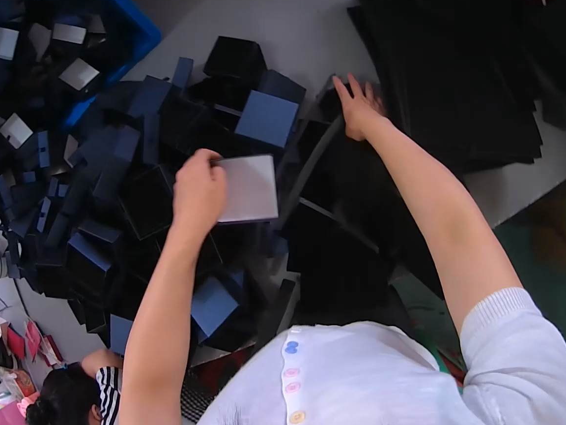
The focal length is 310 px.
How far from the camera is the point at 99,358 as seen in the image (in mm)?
595

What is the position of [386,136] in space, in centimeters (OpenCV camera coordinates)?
(15.2, -11.3, 42.2)

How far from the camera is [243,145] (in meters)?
0.507

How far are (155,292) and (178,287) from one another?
0.094 feet

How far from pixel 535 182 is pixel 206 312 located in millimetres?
769

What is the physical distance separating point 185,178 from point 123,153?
110mm

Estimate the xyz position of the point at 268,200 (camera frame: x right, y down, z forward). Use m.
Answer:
(-0.019, -0.015, 0.401)

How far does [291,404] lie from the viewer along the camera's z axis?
8.75 inches

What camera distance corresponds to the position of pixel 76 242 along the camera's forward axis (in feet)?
1.337

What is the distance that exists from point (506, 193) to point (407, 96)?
0.349 metres

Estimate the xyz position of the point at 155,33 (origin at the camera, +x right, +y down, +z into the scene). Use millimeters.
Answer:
(-310, -437, 597)

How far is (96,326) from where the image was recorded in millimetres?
544

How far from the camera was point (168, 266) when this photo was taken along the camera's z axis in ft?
1.063

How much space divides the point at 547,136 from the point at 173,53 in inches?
36.92

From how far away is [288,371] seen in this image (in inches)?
10.36

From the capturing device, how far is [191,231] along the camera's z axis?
33.7 centimetres

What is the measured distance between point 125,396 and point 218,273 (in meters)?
0.284

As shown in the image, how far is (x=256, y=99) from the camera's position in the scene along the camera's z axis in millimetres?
488
